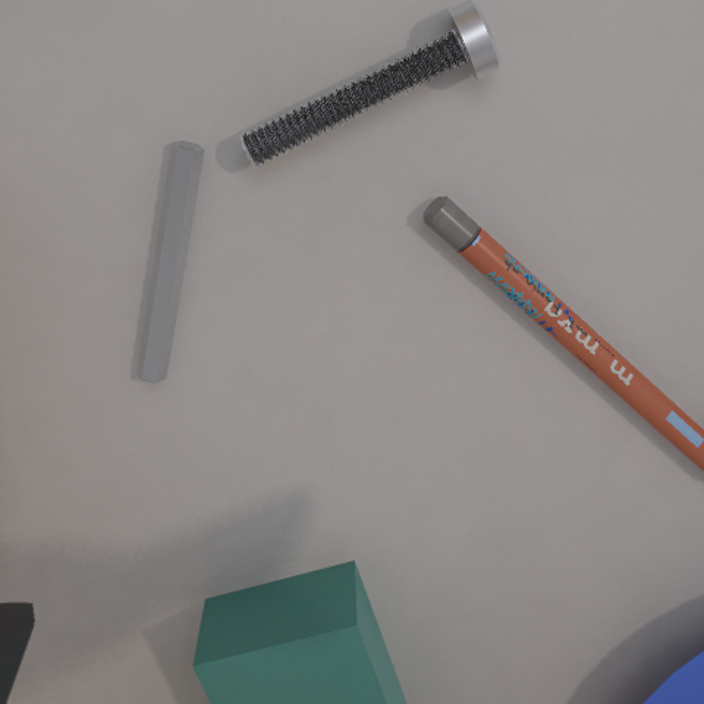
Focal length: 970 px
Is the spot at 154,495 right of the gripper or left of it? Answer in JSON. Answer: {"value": "left"}
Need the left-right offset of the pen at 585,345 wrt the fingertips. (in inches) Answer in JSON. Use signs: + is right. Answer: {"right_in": 2.1}
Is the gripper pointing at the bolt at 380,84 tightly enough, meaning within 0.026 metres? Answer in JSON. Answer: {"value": false}
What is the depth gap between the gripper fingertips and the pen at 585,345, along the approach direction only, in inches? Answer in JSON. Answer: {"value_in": 3.7}
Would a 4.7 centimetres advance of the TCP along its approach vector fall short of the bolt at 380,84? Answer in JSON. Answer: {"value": true}
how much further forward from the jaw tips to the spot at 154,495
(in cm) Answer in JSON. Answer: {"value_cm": 10.3}
